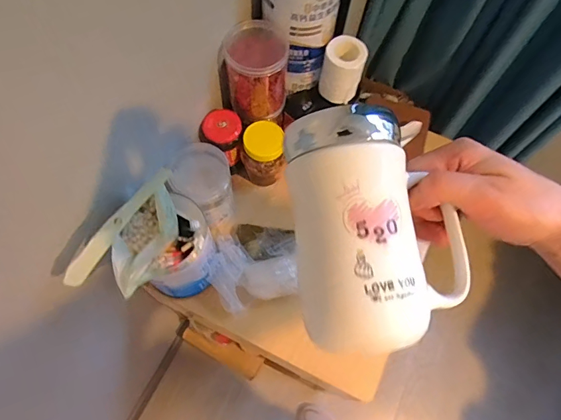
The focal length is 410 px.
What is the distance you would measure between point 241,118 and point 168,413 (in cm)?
91.9

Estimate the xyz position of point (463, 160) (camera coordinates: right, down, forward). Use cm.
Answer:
(11.2, -3.0, 25.1)

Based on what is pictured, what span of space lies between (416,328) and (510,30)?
2.651ft

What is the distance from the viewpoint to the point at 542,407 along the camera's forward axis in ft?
4.150

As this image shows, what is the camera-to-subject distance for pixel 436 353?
1.314m

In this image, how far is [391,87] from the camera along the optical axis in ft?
3.761

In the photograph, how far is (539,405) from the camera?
49.87 inches

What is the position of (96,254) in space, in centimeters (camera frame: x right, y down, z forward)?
(-20.9, 5.0, 46.5)

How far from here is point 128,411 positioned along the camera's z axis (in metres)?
1.158

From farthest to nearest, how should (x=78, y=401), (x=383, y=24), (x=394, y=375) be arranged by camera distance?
(x=394, y=375) > (x=78, y=401) > (x=383, y=24)

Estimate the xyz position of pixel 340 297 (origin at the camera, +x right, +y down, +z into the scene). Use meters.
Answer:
(0.033, 0.048, 0.224)

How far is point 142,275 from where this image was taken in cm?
49.7

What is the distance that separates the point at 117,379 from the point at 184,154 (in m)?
0.790

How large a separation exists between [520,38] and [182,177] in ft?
2.326

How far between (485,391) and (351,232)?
1350 mm

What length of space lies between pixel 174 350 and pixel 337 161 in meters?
1.124

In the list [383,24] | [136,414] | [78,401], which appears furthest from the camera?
[136,414]

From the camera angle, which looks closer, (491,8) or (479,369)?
(491,8)

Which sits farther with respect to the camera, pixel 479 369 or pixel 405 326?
pixel 479 369

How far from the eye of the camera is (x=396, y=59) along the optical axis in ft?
3.452

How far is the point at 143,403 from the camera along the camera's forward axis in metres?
1.175

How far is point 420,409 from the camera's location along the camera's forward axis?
126.5cm
